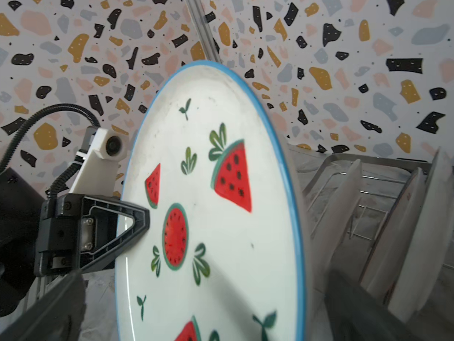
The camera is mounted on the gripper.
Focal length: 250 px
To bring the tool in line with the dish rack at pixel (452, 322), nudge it right.
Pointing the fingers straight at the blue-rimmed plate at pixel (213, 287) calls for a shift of 0.2 inches to the right and 1.3 inches down.
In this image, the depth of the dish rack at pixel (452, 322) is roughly 11.2 inches.
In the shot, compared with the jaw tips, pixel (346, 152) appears higher.
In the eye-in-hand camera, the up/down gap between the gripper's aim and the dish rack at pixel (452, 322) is 8.5 inches down.
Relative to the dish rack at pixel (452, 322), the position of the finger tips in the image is higher.
